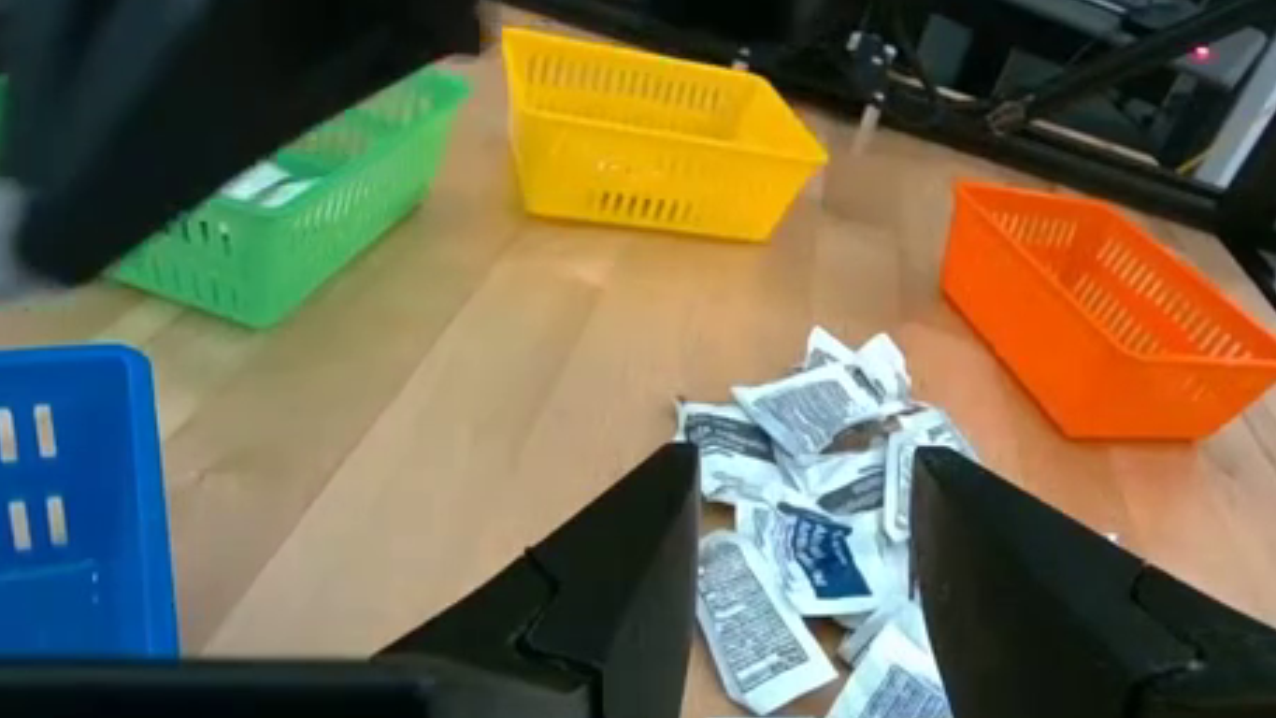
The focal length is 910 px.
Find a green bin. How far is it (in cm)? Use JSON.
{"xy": [284, 211], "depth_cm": 28.4}
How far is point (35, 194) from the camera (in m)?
0.113
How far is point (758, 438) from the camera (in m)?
0.332
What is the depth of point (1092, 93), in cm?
69.6
